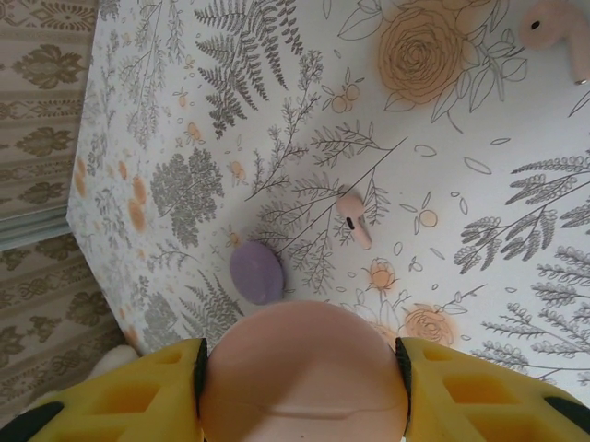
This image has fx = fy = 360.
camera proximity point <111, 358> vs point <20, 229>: Point <111, 358>.
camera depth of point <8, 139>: 48.2 cm.
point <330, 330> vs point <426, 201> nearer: Point <330, 330>.
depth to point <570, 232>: 14.2 cm.
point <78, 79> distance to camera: 45.8 cm.
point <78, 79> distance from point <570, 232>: 53.6 cm.
